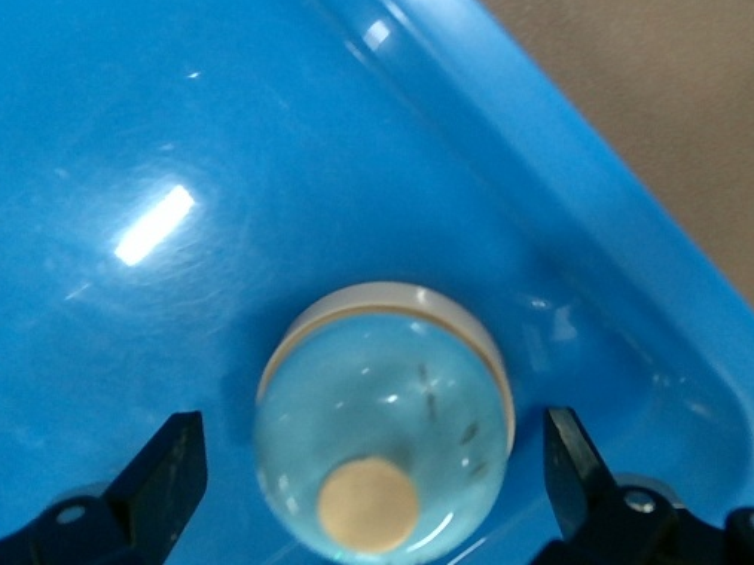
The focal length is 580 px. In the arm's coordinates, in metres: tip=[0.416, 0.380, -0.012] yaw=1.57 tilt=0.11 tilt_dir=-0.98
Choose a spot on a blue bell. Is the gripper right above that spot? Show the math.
Blue bell: at (382, 439)
Spot straight below the gripper: (374, 419)
Error right in the picture: about 0.009 m
Error up in the picture: about 0.021 m, after correcting for the viewing angle (in raw pixels, the point is below the landing spot)
Picture right, in the arm's axes = (cos(yaw), sin(yaw)) = (cos(1.57), sin(1.57)) = (0.001, 1.000)
Picture up, in the arm's axes = (-sin(yaw), cos(yaw)) = (-1.000, 0.001)
Move = error right * picture right + error up * picture up = 0.009 * (0.001, 1.000) + 0.021 * (-1.000, 0.001) = (-0.021, 0.009) m
Goal = tip + move = (0.416, 0.380) + (-0.021, 0.009) = (0.395, 0.389) m
Distance to move = sqrt((-0.021)^2 + 0.009^2) = 0.023 m
Lined up (within 0.02 m)? 0.023 >= 0.02, so no
